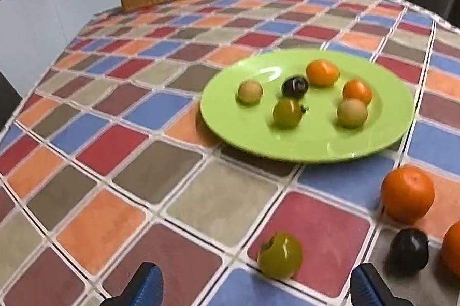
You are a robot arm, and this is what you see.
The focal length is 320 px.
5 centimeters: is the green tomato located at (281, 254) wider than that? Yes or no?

No.

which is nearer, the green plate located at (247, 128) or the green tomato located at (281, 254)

The green tomato, by the look of it.

